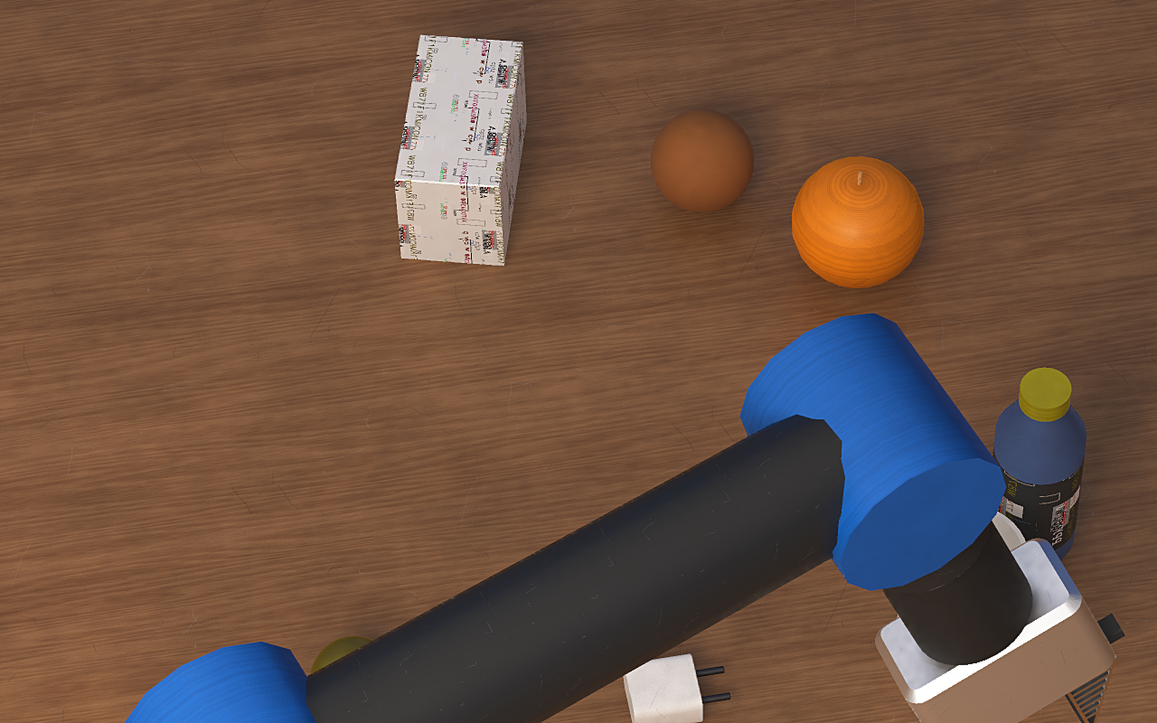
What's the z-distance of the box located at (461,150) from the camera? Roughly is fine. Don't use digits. two hundred seventy-five centimetres
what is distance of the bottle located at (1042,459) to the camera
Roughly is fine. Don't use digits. two hundred fifty-six centimetres
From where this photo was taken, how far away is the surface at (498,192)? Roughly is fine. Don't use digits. two hundred seventy-three centimetres
